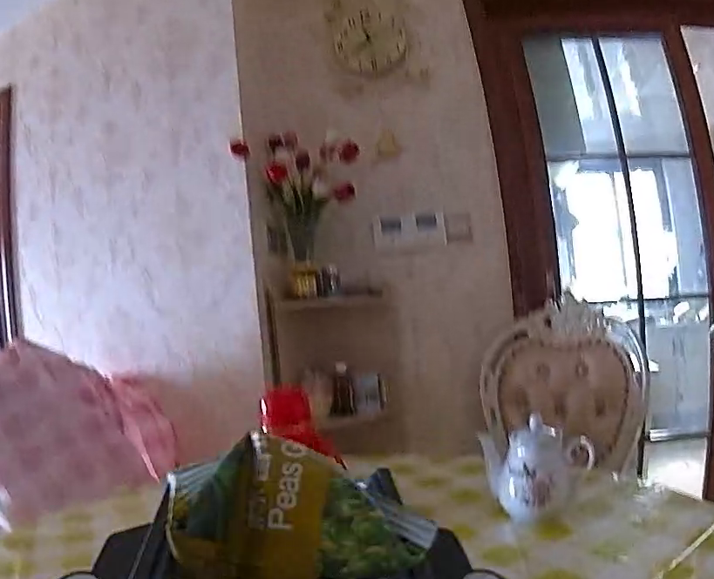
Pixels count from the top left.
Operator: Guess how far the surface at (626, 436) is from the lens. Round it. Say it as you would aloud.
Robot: Four feet.
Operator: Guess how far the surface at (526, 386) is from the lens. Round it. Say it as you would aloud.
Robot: Five feet.
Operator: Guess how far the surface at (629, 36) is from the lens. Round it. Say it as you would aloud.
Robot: Six feet.
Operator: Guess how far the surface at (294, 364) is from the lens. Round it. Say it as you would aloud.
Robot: Five feet.
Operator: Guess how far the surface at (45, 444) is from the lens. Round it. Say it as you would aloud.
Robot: Four feet.
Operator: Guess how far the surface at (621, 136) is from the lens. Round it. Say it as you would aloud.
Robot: Six feet.
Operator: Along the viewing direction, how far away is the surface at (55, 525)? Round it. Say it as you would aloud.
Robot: Three feet.
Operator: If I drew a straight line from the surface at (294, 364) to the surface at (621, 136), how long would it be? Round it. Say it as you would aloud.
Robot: Five feet.
